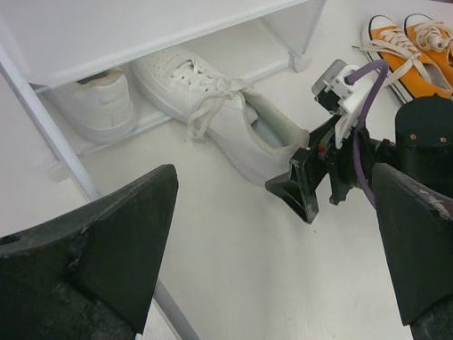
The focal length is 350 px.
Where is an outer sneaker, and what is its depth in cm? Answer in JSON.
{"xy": [232, 127], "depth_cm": 43.8}
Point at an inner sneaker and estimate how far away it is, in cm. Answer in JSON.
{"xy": [94, 96], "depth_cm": 39.1}
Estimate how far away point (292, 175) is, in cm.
35.8
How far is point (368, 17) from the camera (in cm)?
75.7
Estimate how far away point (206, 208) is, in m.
0.469
